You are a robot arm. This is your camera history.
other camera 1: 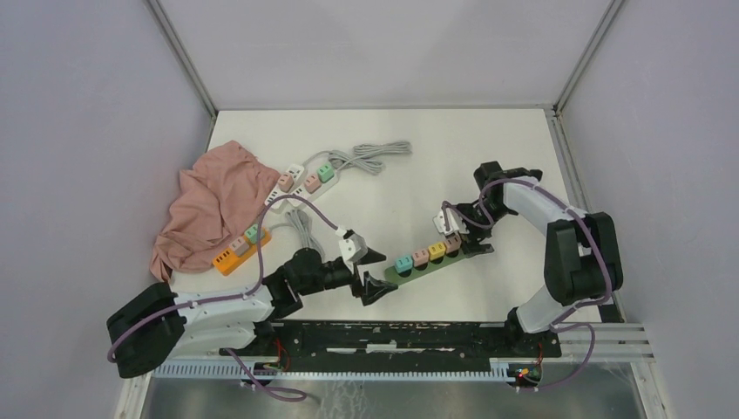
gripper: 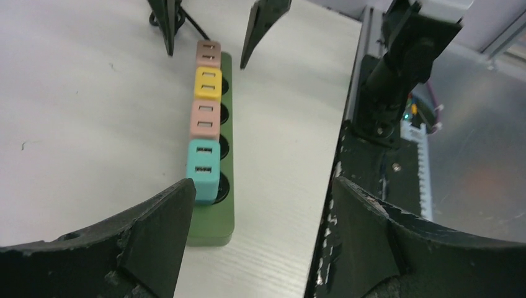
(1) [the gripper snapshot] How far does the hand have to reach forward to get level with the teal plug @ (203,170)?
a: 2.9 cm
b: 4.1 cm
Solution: b
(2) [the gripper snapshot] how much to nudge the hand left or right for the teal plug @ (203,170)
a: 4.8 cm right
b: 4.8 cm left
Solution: b
